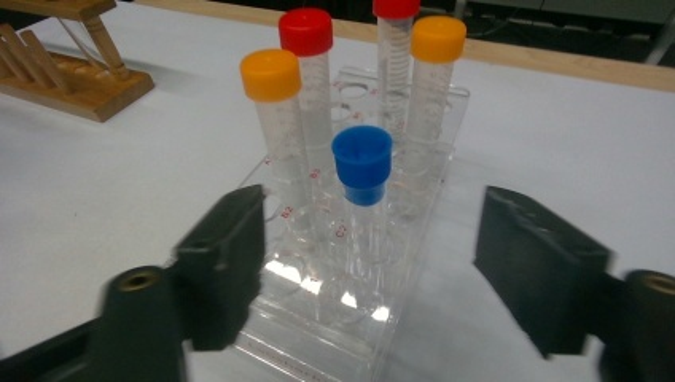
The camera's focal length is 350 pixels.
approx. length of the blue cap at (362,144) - 22 mm
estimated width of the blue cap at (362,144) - 14 mm
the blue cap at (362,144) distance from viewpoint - 95 mm
